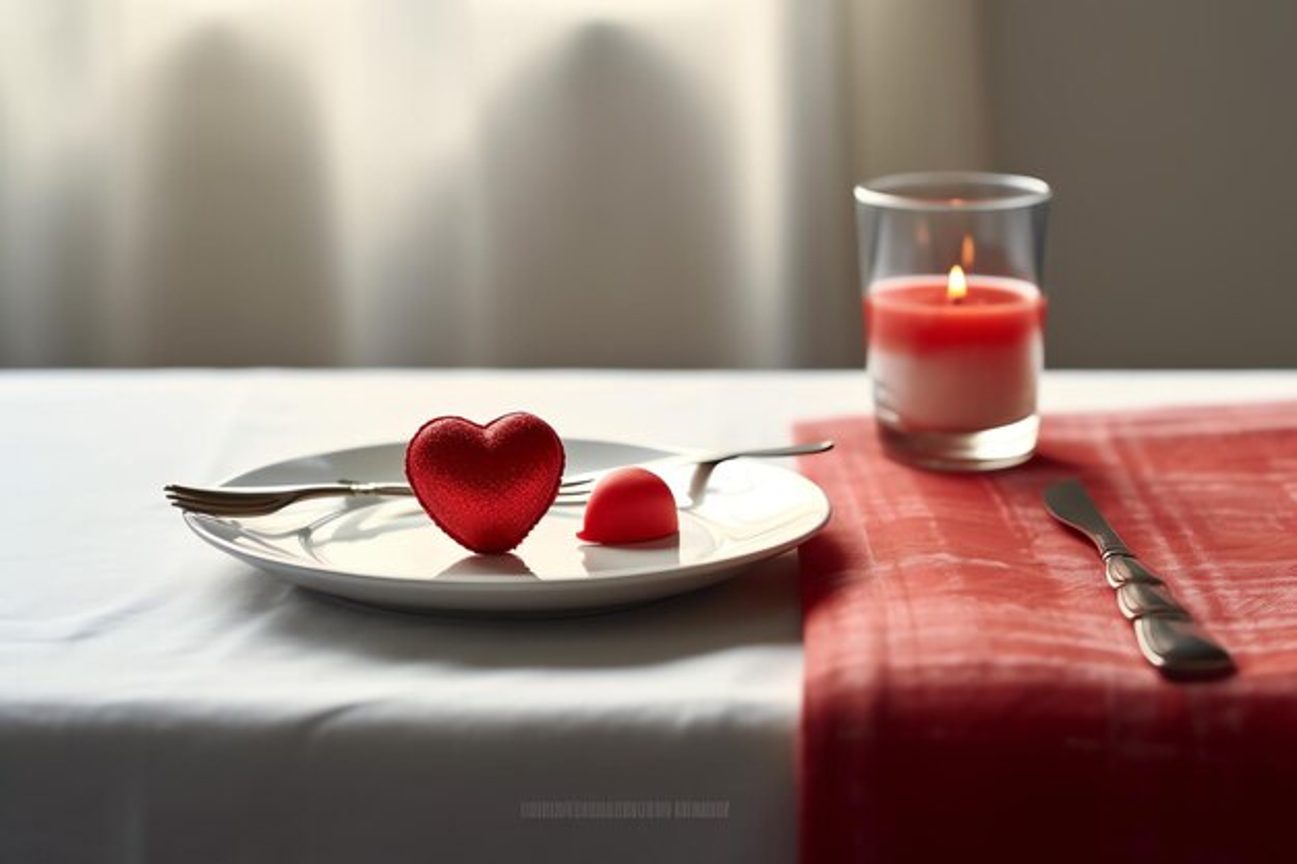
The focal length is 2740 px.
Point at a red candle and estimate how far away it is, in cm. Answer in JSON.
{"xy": [954, 351], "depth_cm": 109.3}
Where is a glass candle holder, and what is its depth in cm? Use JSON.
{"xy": [954, 313], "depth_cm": 110.6}
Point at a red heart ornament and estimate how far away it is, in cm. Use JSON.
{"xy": [485, 477], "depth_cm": 92.3}
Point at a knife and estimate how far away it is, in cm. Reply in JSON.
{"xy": [1140, 593], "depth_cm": 88.4}
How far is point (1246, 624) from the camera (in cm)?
87.0
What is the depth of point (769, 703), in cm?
81.7
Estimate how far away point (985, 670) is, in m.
0.819
